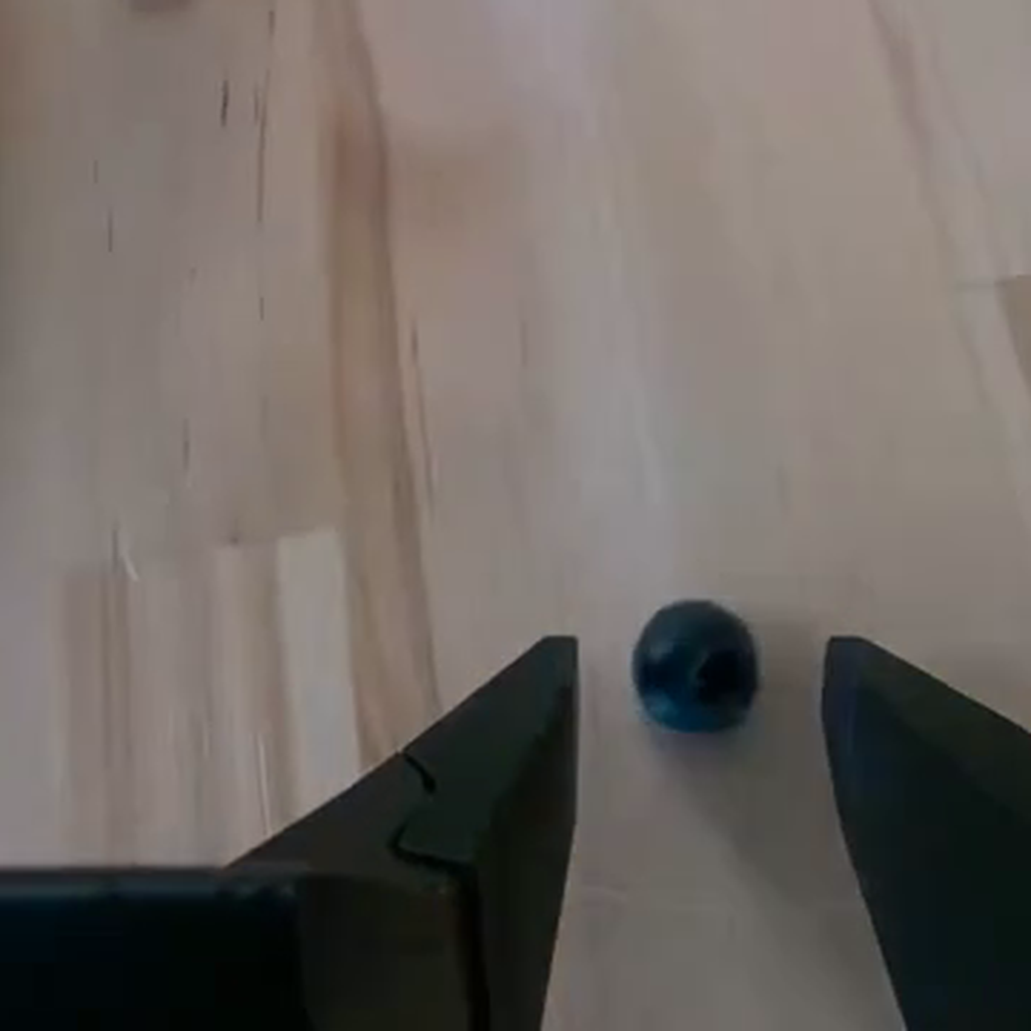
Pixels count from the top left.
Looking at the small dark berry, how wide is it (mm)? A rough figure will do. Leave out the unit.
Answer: 15
